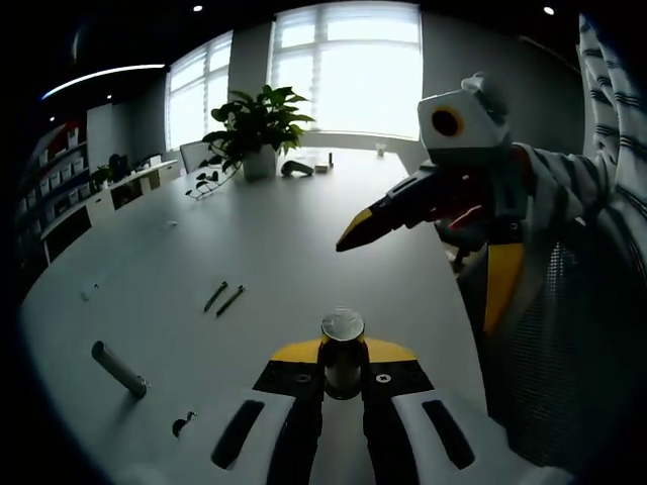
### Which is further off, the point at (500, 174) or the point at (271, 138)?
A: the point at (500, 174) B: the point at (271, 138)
B: the point at (271, 138)

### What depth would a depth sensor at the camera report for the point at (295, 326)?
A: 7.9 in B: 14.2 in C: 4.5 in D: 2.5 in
A: 7.9 in

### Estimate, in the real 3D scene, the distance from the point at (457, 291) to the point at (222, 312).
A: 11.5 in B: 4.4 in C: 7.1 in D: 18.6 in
A: 11.5 in

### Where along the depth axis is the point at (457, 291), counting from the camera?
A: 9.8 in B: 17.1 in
A: 9.8 in

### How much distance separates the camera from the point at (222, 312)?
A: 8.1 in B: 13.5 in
A: 8.1 in

